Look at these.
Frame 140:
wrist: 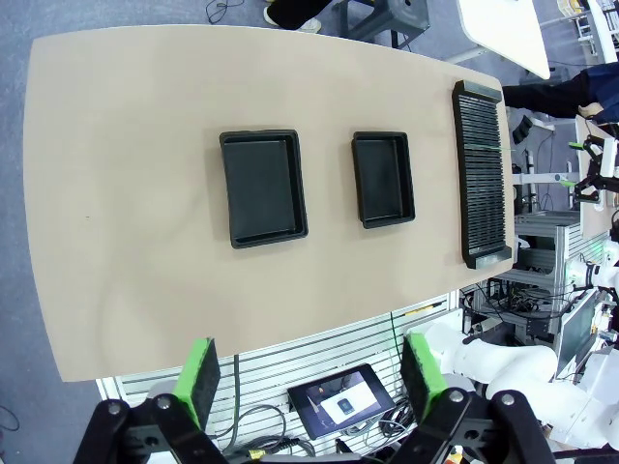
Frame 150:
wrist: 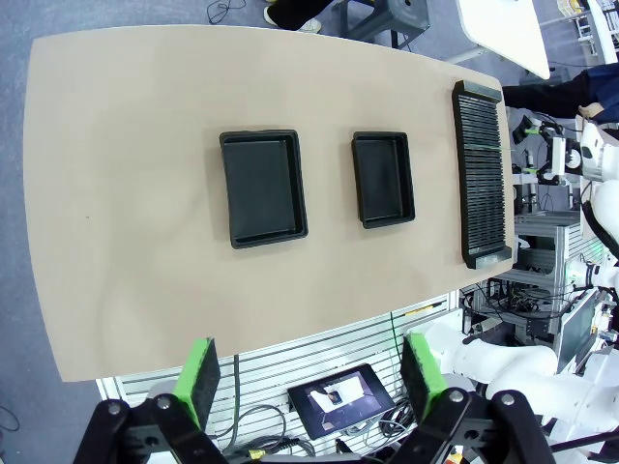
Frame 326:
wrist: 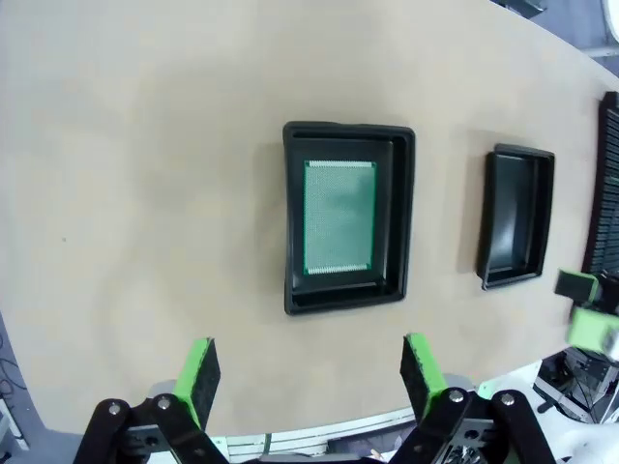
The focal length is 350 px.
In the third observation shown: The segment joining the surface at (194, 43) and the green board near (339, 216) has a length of 233 mm.
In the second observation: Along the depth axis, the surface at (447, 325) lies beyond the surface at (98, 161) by 545 mm.
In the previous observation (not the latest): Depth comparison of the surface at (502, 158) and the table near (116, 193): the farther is the surface at (502, 158).
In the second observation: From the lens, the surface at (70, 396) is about 1181 mm away.
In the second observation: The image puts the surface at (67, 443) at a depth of 1165 mm.
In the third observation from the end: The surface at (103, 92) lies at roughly 462 mm from the camera.
